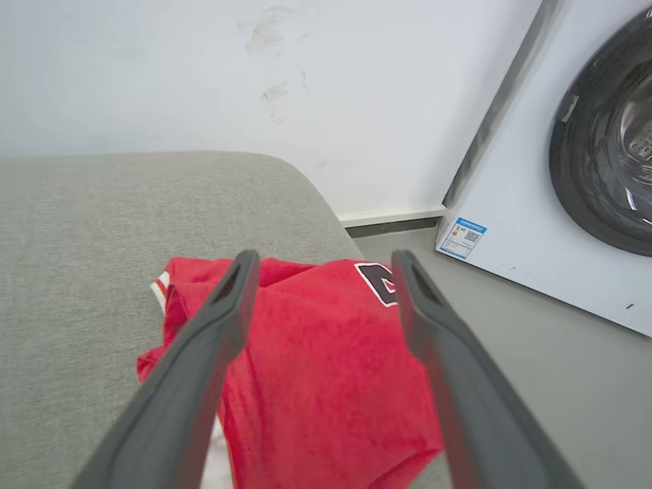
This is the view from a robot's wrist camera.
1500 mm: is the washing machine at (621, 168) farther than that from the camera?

Nope

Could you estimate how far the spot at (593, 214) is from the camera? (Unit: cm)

66.3

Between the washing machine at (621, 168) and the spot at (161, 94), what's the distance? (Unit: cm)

81.8

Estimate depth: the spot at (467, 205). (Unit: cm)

76.4

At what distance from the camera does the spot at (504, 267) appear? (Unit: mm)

830

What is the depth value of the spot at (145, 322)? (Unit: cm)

20.8

